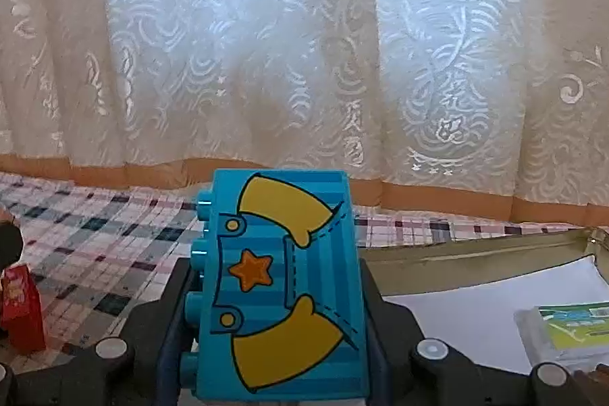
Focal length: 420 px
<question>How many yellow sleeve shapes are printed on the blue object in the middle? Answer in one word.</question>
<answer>Two</answer>
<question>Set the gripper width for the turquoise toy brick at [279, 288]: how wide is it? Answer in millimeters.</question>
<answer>Looks like 39 millimetres.</answer>
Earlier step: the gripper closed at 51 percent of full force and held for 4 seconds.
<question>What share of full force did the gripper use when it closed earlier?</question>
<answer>It closed at 51 percent of full force.</answer>
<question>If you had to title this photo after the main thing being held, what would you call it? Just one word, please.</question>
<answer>Brick</answer>
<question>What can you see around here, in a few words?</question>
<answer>Toy brick, curtain, plaid cloth, open box, small packet</answer>
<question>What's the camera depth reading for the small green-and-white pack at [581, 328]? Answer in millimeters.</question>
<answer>That's 195 millimetres.</answer>
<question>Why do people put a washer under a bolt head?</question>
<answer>A washer spreads the bolt's clamping load over a wider area and helps protect the surface.</answer>
